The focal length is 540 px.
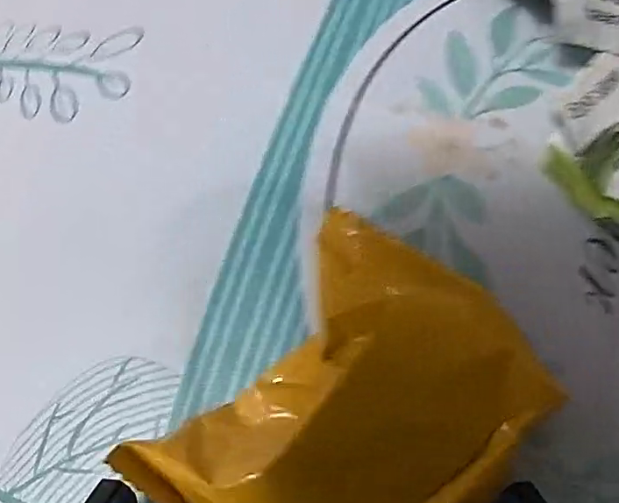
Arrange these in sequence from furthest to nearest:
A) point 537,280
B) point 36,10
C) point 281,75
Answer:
point 36,10 > point 281,75 > point 537,280

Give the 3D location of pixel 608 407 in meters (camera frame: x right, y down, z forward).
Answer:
(0.076, 0.037, 0.118)

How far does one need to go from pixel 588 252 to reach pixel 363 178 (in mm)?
63

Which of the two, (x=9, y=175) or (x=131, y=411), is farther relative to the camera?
(x=9, y=175)

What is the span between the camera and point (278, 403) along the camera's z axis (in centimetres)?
10.9

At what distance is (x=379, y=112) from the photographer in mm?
145

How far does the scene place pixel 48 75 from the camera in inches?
6.35

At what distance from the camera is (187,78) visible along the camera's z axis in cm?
15.4

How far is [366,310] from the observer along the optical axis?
0.363 ft

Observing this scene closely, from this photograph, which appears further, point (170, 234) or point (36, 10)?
point (36, 10)

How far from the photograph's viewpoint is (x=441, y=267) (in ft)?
0.390

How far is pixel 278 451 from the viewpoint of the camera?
100mm

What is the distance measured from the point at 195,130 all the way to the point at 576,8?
0.117 m

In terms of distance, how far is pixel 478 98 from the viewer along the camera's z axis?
0.144 m

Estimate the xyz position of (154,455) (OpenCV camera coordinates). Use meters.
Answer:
(-0.033, 0.042, 0.105)

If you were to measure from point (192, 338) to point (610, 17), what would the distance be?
5.97 inches

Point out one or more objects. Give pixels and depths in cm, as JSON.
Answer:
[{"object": "table", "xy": [0, 206], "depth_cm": 15.0}]
